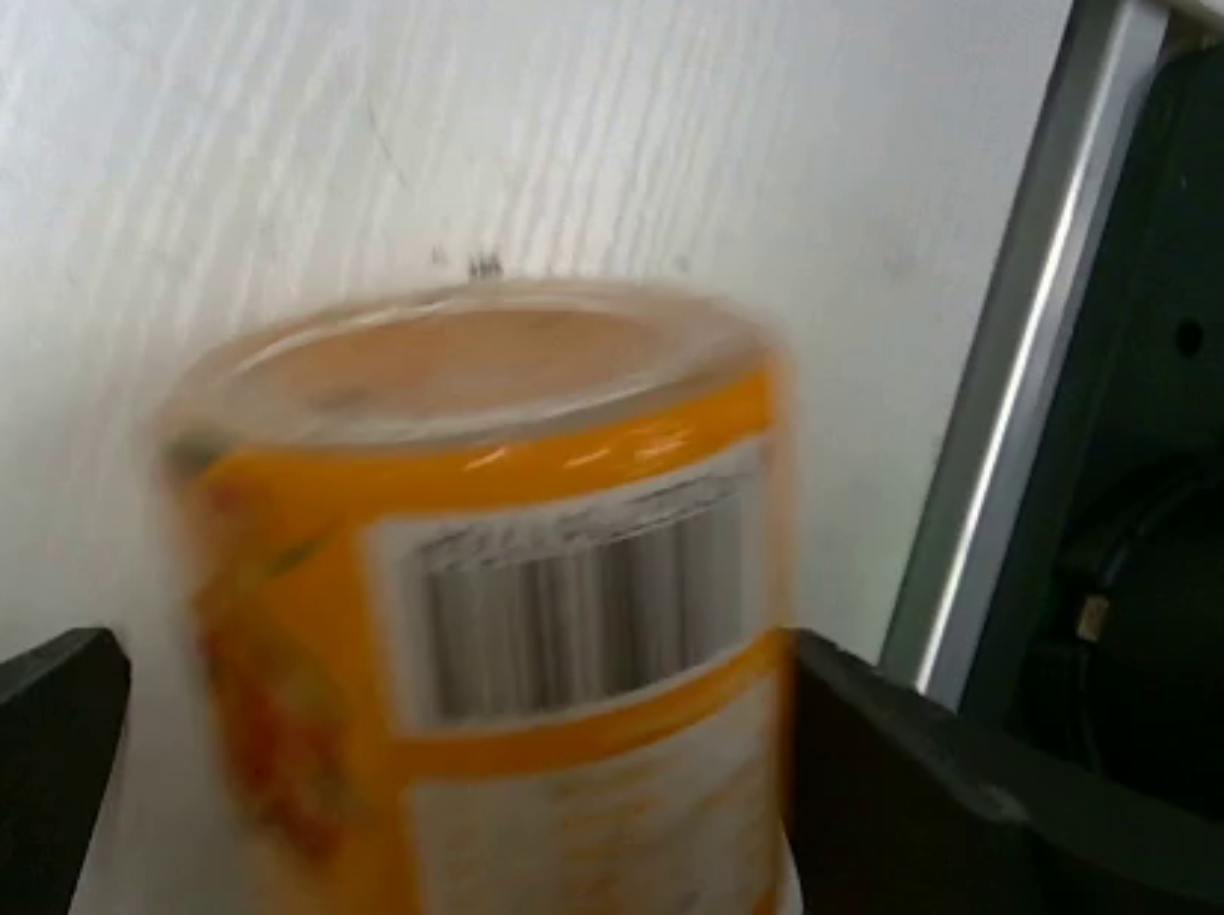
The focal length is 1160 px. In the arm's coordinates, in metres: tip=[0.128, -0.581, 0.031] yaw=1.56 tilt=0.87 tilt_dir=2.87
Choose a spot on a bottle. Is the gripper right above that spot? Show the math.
Bottle: pixel (475, 513)
Spot straight below the gripper: (454, 654)
Offset right in the picture ~ -0.012 m
Offset up in the picture ~ 0.021 m
Picture right, in the arm's axes = (cos(yaw), sin(yaw)) = (cos(1.56), sin(1.56)) = (0.011, 1.000)
Picture up, in the arm's axes = (-sin(yaw), cos(yaw)) = (-1.000, 0.011)
Move = offset right * picture right + offset up * picture up = -0.012 * (0.011, 1.000) + 0.021 * (-1.000, 0.011) = (-0.021, -0.012) m
Target = tip + move = (0.128, -0.581) + (-0.021, -0.012) = (0.107, -0.593) m
Distance to move = sqrt((-0.021)**2 + (-0.012)**2) = 0.024 m
Lined up (within 0.02 m)? 0.024 >= 0.02, so no
